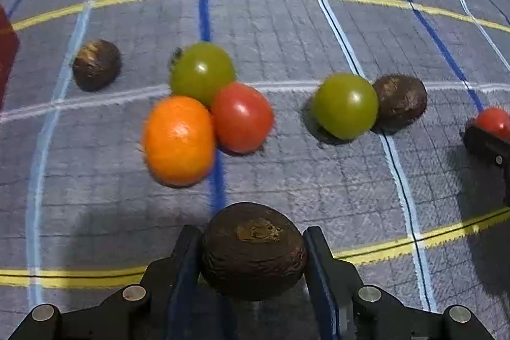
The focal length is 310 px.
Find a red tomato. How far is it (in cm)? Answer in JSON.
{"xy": [242, 116], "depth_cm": 14.7}
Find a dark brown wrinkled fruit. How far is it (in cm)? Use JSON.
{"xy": [253, 248], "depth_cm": 10.0}
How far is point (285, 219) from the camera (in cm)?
11.0
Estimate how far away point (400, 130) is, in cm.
18.5
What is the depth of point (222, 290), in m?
0.103
